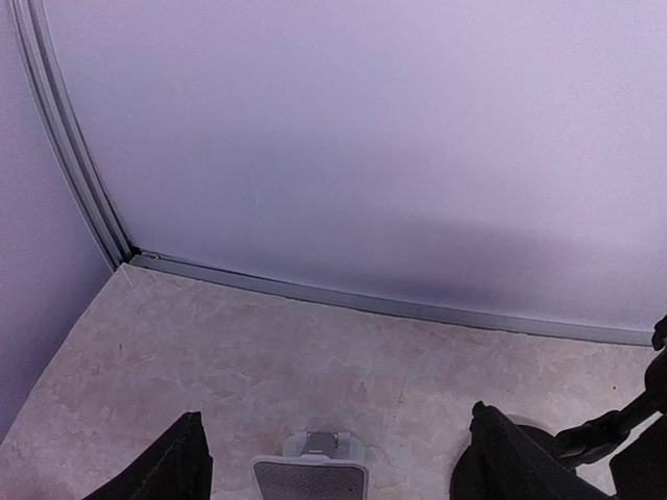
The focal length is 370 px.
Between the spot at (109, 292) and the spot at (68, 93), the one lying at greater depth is the spot at (109, 292).
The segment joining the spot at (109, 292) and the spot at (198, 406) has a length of 21.6 centimeters.
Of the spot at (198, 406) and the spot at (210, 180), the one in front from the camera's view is the spot at (198, 406).
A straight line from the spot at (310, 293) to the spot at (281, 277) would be 4.4 centimeters long.
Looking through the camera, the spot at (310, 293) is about 41.5 centimeters away.
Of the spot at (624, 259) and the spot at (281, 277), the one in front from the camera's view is the spot at (624, 259).
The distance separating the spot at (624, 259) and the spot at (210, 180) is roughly 43.2 centimeters.
